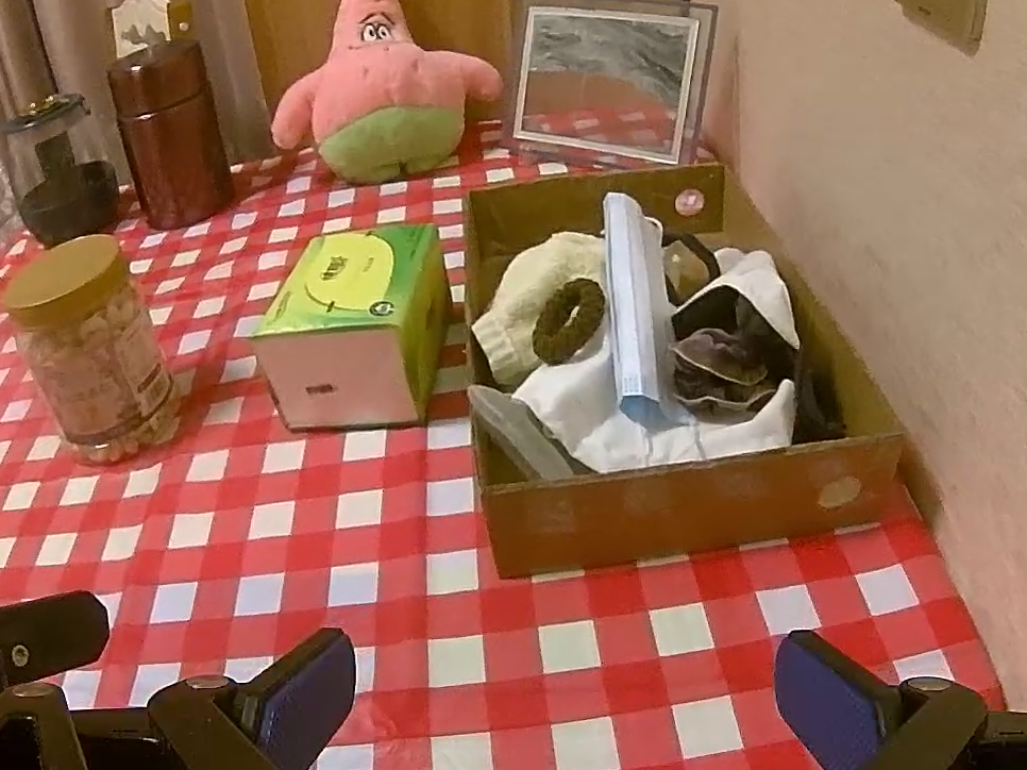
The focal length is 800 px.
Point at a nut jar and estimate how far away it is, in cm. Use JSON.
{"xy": [90, 350], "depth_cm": 45.8}
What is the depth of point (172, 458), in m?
0.51
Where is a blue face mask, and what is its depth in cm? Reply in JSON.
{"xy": [635, 302], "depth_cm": 45.4}
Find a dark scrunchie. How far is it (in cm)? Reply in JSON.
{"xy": [569, 320], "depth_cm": 46.7}
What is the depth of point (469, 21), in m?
0.82
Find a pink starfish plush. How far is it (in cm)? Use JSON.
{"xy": [383, 79], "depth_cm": 72.1}
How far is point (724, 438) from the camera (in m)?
0.42
